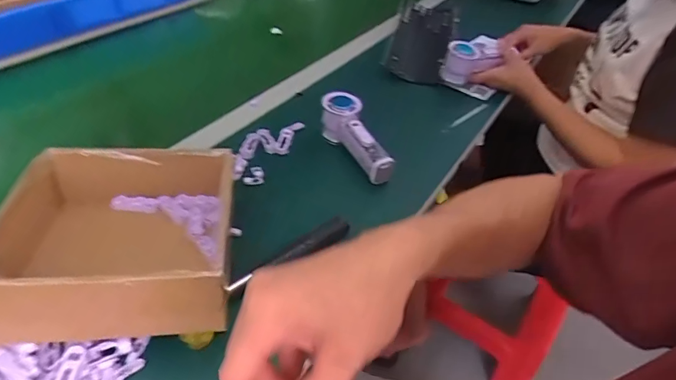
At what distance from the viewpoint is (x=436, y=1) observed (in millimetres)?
1098

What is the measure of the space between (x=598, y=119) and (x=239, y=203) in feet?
1.988

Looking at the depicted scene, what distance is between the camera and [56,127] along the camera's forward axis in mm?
1163

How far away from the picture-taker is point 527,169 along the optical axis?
2.942 ft

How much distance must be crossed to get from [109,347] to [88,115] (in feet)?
3.234

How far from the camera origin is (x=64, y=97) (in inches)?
43.87

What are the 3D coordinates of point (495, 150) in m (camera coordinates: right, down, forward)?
(0.310, -0.078, 0.862)

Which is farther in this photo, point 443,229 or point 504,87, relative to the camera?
point 504,87

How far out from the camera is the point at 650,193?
0.306m

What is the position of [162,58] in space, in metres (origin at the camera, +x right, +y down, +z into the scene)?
(-0.461, -0.345, 1.148)

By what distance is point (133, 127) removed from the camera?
4.236 feet

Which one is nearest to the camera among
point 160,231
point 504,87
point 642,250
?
point 642,250

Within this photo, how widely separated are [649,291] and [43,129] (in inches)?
52.11

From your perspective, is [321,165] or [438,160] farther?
[438,160]

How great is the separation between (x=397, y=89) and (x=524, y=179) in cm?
42.7

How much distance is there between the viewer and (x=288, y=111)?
2.261 feet

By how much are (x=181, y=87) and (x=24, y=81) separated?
37.4cm

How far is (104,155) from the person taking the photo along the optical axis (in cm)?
47.7

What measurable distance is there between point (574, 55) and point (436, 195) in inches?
20.41

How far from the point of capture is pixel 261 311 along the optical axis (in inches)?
9.36

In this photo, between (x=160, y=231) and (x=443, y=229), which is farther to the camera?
(x=160, y=231)

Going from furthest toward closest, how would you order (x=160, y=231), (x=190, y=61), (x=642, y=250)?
(x=190, y=61), (x=160, y=231), (x=642, y=250)

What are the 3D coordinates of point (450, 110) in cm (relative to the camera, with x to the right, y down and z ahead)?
(20.8, -14.7, 80.6)
